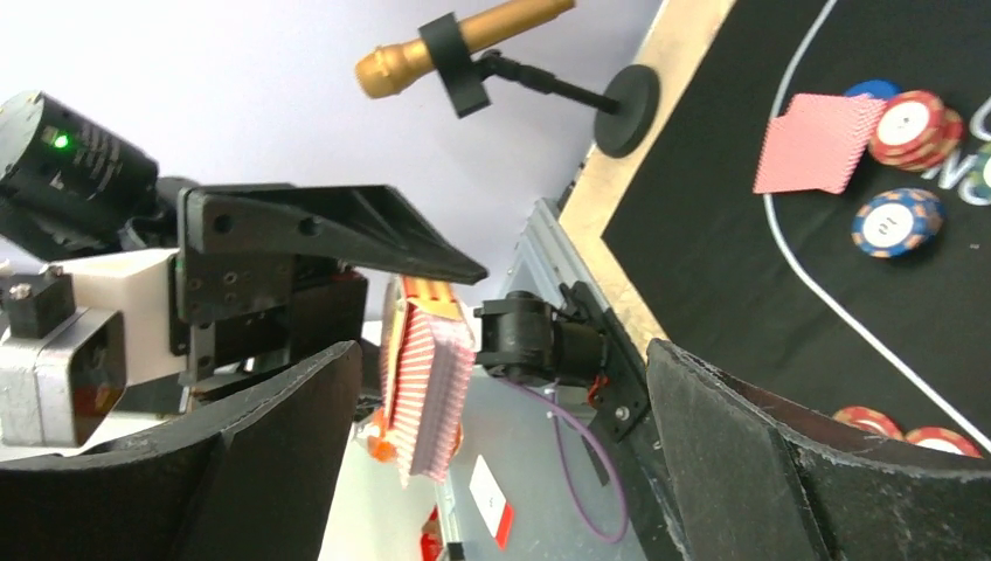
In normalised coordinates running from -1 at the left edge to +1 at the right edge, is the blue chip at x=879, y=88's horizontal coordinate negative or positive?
Positive.
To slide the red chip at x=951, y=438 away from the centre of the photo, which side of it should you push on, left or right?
Left.
